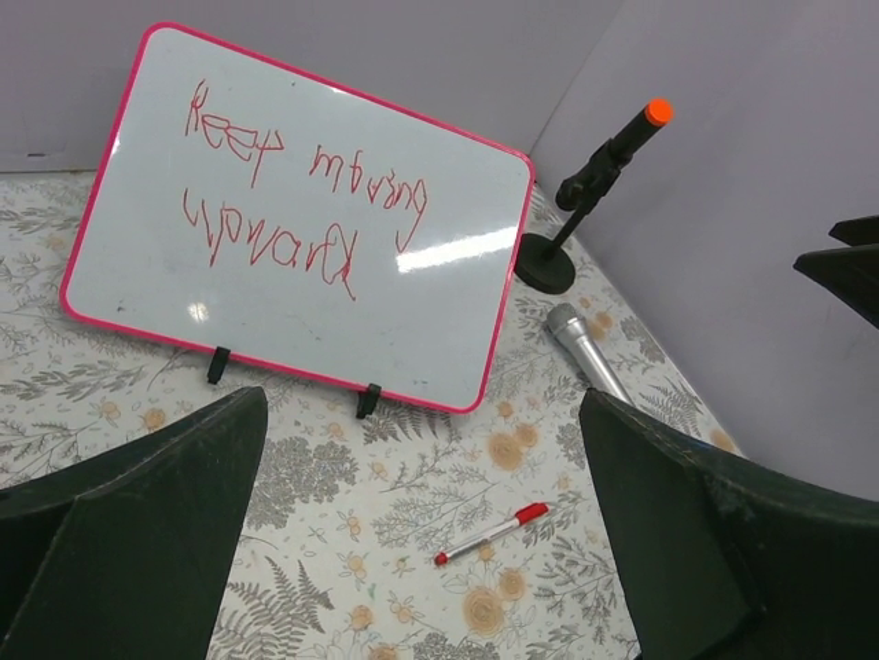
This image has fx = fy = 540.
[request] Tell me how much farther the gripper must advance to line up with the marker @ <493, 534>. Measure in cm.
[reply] 11.0 cm
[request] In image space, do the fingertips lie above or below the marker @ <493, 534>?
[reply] above
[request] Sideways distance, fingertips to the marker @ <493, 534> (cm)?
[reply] right by 6.6 cm
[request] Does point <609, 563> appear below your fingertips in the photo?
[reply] yes
